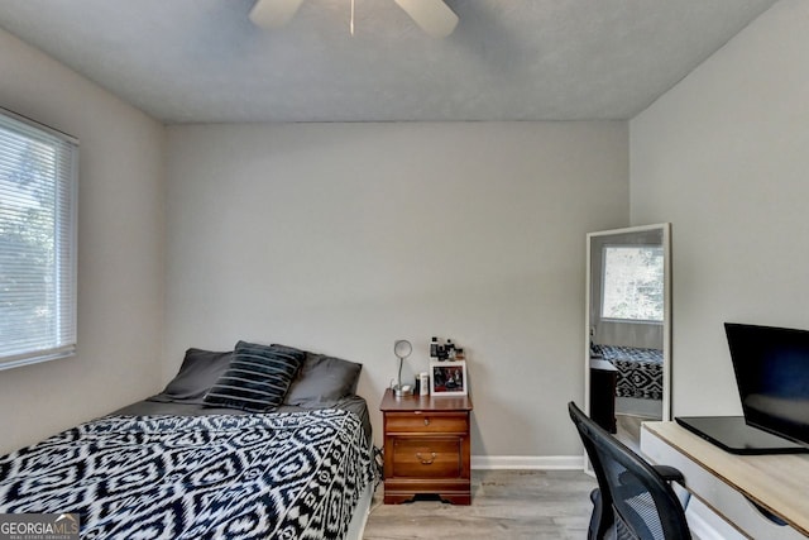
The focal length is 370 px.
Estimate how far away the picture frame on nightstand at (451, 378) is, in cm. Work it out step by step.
Opposite edges: (429, 378), (467, 378)
Physical size: about 27.6 cm
Size in the image = 467 - 429 = 38 px
Depth = focal length * physical size / size in the image = 370 * 27.6 / 38 = 268.7 cm
